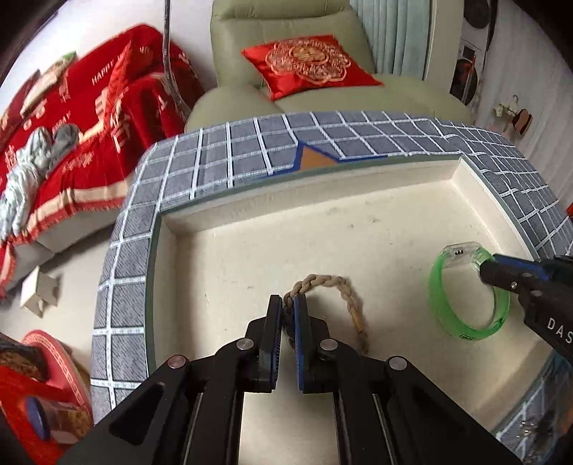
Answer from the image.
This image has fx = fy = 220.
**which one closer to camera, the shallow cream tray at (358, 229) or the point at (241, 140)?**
The shallow cream tray at (358, 229) sits closer.

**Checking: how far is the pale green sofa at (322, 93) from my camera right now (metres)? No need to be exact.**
Roughly 0.55 metres from the viewpoint.

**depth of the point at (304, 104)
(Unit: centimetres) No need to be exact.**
Its depth is about 53 centimetres.

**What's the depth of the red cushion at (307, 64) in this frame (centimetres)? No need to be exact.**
The depth is 56 centimetres.

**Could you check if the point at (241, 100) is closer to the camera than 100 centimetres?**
Yes.

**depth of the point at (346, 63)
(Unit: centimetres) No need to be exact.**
I'd say 58 centimetres.

